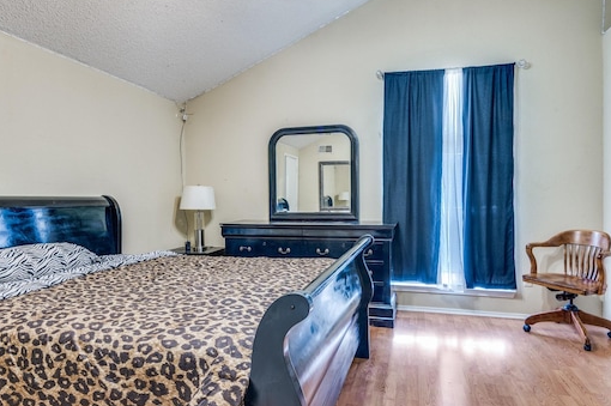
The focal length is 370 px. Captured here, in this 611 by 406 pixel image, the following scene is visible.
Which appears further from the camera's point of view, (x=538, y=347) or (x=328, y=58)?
(x=328, y=58)

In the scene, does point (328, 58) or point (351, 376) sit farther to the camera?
point (328, 58)

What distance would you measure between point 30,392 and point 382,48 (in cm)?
369

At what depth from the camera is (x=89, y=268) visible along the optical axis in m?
2.39

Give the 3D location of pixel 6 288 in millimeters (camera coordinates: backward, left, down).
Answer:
(-1921, 1481, 425)

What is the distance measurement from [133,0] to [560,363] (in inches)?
154

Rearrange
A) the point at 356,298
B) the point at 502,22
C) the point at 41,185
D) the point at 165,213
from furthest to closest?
the point at 165,213 → the point at 502,22 → the point at 41,185 → the point at 356,298

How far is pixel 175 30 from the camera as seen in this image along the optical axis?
317 centimetres

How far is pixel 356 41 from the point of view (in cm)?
378

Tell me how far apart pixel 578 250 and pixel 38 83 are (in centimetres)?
454

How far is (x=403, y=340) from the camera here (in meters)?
2.89

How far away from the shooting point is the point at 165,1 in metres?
2.83

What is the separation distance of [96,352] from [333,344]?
0.96 metres

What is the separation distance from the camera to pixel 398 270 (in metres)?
3.60

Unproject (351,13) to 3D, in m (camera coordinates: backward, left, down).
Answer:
(-3.79, -0.49, -1.96)

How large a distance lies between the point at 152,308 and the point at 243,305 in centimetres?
39

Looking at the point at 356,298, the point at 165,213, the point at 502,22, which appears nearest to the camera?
the point at 356,298

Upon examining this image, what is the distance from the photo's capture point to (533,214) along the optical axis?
10.8 ft

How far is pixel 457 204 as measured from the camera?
346 centimetres

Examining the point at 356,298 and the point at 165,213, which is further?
the point at 165,213

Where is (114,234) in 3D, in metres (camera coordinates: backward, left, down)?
(-3.25, 1.63, 0.27)

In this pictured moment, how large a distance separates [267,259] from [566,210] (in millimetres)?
2741

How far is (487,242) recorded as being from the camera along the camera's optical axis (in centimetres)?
333
